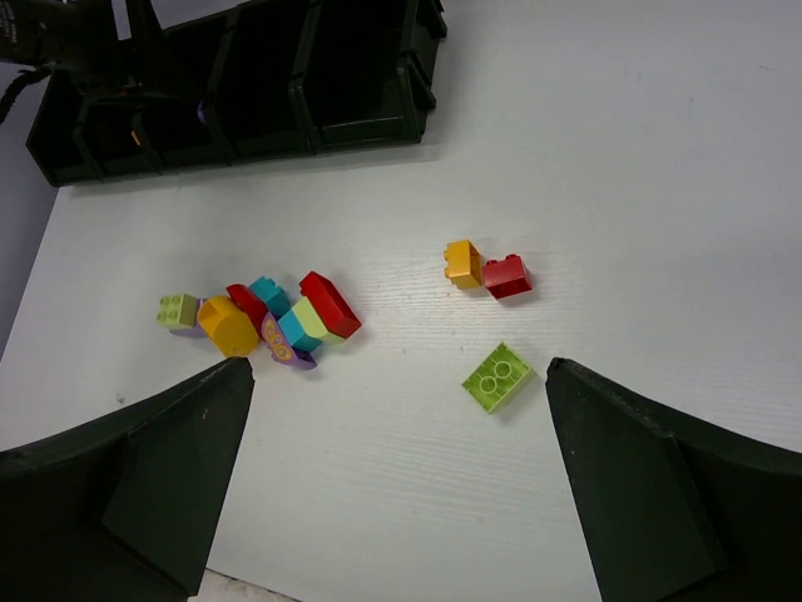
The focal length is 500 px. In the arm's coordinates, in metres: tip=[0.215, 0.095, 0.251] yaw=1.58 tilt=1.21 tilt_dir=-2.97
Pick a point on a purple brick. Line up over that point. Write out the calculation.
Purple brick: pixel (288, 356)
Going straight down, the gripper lands at: (544, 425)
Error right in the image ≈ -0.215 m
Error up in the image ≈ 0.066 m
Image right, in the arm's axes = (cos(yaw), sin(yaw)) = (cos(1.58), sin(1.58)) = (-0.009, 1.000)
Image up, in the arm's axes = (-sin(yaw), cos(yaw)) = (-1.000, -0.009)
Move = error right · image right + error up · image up = -0.215 · (-0.009, 1.000) + 0.066 · (-1.000, -0.009) = (-0.064, -0.216) m
New position = tip + move = (0.215, 0.095) + (-0.064, -0.216) = (0.151, -0.121) m
Length of the move = √((-0.064)² + (-0.216)²) = 0.225 m
Lined up before the move (within 0.02 m)? 0.225 ≥ 0.02, so no
